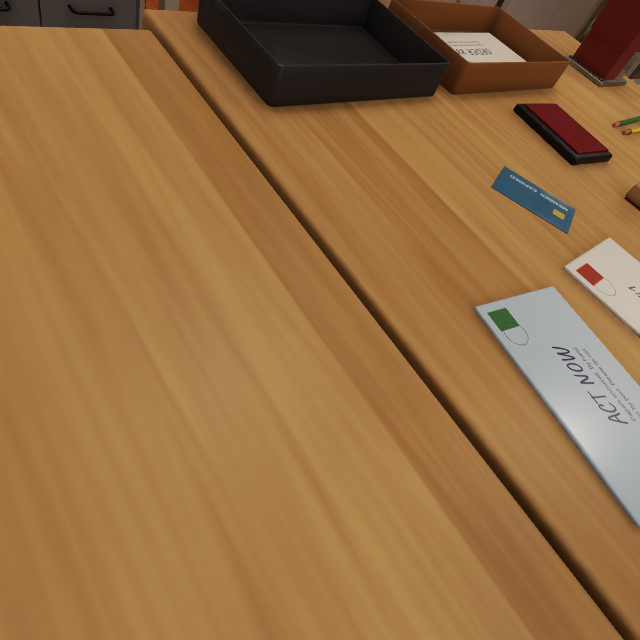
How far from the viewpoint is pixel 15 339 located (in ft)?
0.82

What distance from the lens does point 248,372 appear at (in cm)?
28.1

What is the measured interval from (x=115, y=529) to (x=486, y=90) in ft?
2.08

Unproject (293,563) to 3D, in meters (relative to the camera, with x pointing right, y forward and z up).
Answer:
(-0.012, 0.227, -0.111)

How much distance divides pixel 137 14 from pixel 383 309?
5.176ft

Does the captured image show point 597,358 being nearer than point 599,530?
No

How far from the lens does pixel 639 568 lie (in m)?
0.28

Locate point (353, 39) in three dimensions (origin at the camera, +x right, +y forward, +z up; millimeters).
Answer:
(40, 600, 337)

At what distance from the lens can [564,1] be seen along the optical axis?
3.05 meters

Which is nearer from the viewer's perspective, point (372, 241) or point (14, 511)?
point (14, 511)

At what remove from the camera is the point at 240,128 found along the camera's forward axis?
16.61 inches

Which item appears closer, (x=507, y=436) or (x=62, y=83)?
(x=507, y=436)

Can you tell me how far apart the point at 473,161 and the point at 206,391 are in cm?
38.7

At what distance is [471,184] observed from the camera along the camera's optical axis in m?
0.48

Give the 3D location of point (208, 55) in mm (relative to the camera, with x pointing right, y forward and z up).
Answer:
(-107, 478, 253)

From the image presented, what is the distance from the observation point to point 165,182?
353mm

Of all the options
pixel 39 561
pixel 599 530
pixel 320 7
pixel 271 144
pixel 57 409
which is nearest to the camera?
pixel 39 561

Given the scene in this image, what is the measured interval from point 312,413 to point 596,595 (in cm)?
18.2

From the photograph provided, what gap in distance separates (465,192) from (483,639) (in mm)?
365

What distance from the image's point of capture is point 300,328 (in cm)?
31.1

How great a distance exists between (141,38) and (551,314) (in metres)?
0.43

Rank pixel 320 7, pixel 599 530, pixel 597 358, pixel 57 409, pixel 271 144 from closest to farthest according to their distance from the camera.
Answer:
1. pixel 57 409
2. pixel 599 530
3. pixel 597 358
4. pixel 271 144
5. pixel 320 7

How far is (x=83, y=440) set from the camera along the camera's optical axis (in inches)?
9.11
